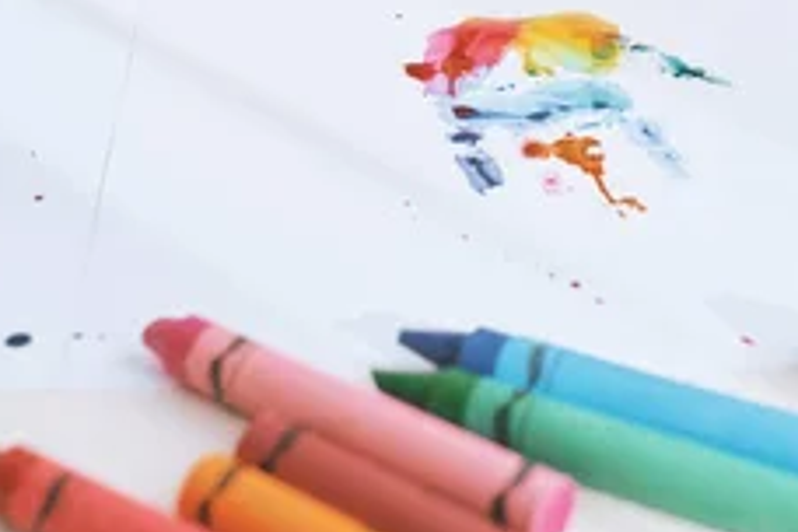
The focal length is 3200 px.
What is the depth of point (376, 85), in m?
0.649
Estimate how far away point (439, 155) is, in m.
0.626
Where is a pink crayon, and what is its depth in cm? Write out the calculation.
Pixel: (369, 425)
Opposite edges: (148, 330), (568, 516)
Size in the image = √((568 − 148)² + (516 − 330)²) = 459 px
Actual size ≈ 7.6 cm
Depth = focal length × actual size / size in the image = 3200 × 7.6 / 459 = 53.0 cm
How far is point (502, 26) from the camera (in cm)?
67.4
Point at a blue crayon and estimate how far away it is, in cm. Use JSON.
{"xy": [694, 414], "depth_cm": 53.8}
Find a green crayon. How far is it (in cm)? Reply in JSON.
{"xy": [670, 470], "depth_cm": 52.8}
